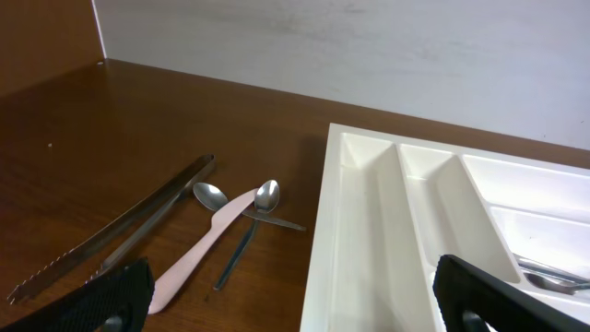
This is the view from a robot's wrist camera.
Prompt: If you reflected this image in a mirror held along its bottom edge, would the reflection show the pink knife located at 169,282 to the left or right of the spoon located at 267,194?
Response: Left.

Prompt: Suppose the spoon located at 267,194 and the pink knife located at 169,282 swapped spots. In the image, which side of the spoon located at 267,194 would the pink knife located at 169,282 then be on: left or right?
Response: Right.

